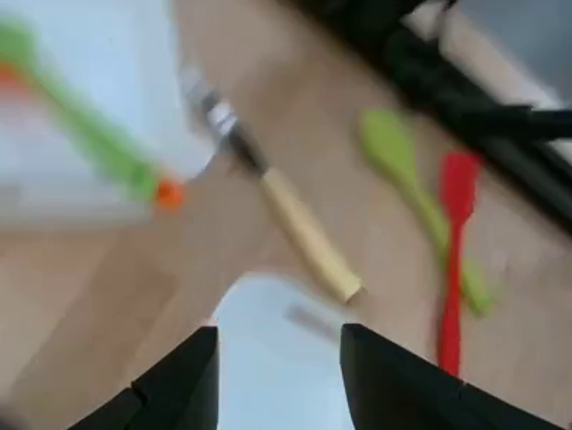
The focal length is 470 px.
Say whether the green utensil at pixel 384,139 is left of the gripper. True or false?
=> false
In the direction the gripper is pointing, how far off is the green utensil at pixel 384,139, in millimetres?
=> 336 mm
